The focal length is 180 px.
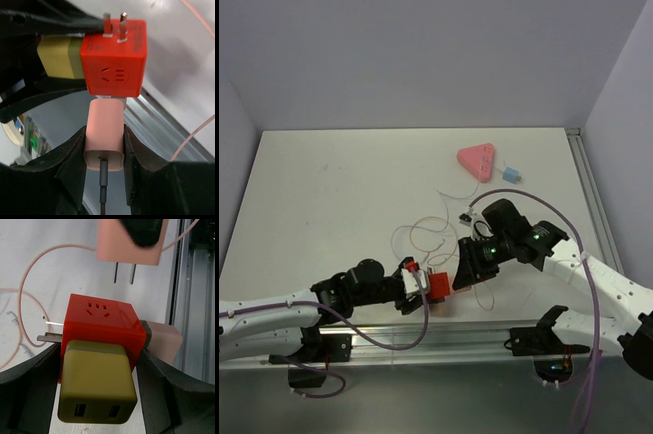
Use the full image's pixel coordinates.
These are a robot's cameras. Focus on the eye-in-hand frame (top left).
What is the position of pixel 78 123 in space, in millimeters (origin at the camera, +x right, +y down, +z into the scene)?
(-83, 45, 499)

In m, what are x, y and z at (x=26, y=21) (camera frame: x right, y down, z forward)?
(-0.065, -0.069, 0.140)

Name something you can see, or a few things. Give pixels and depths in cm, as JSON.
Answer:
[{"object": "pale pink two-pronged block", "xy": [105, 129], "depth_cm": 12.4}, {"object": "orange-red socket cube", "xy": [115, 63], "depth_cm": 15.5}]

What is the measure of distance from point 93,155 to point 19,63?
159 mm

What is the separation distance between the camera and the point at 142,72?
162 millimetres

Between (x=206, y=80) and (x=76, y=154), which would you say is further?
(x=206, y=80)

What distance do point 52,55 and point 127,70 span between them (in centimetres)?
7.4

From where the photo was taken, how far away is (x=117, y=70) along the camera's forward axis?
0.16m

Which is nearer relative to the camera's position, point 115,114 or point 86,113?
point 115,114

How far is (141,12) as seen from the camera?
0.25 meters

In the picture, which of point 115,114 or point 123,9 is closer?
point 115,114

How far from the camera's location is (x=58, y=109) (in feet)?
1.85

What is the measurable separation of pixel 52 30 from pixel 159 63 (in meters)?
0.17

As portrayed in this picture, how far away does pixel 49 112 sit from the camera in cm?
62.5

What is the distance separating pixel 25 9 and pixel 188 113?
0.24m

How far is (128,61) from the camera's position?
151mm

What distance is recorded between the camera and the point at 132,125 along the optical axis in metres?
0.34

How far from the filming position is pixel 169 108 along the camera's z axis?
0.900 ft
